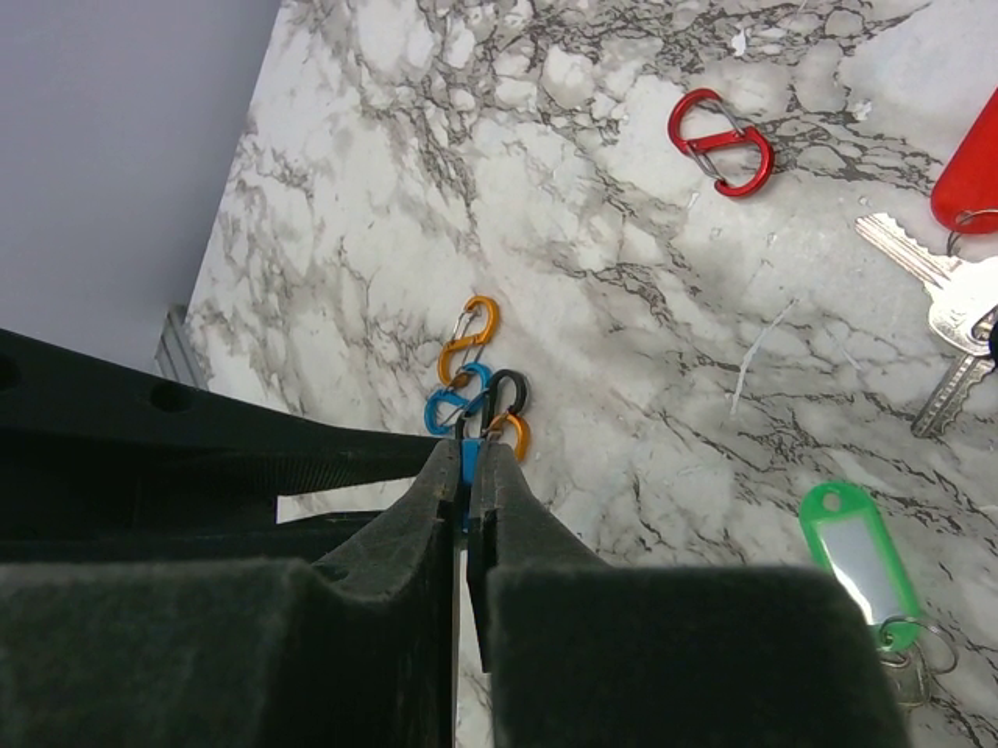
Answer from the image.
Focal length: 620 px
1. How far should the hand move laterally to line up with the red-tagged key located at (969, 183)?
right: 13.3 cm
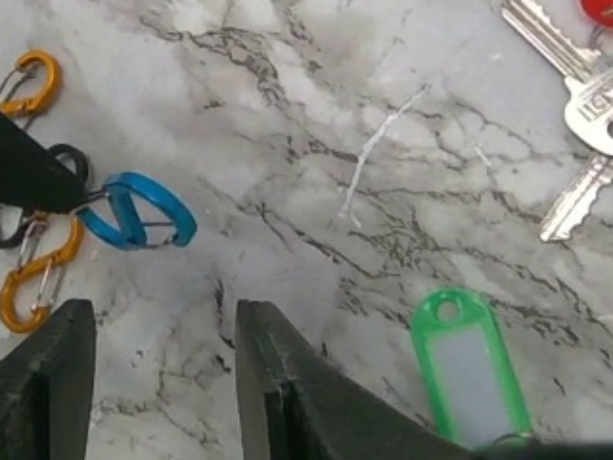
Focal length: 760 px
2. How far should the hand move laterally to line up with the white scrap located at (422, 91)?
right: 7.3 cm
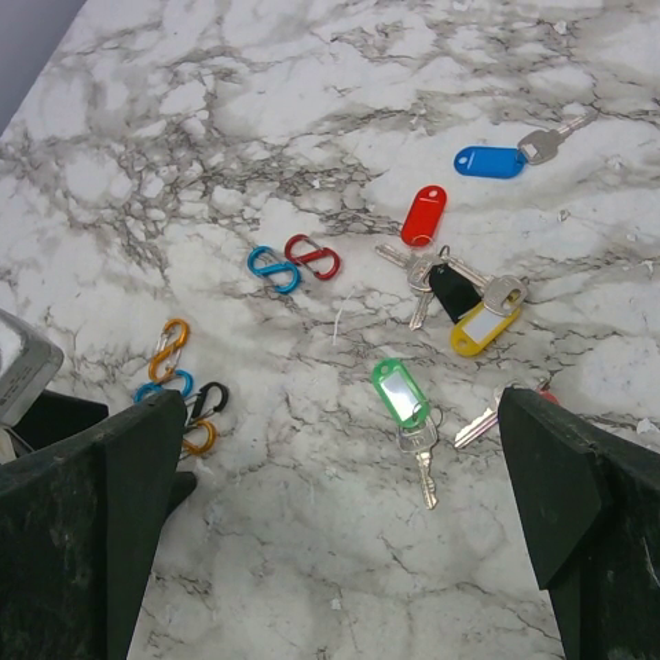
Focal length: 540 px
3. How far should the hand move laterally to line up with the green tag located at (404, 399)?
right: 3.2 cm
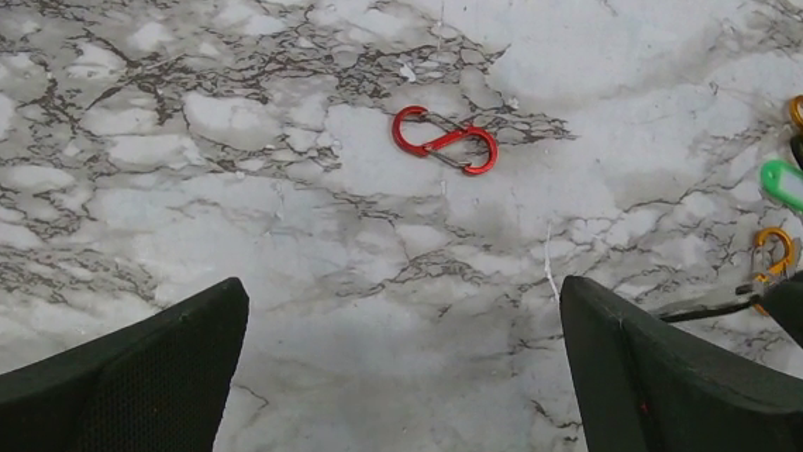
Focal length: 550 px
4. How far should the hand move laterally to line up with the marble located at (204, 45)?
left: 8.9 cm
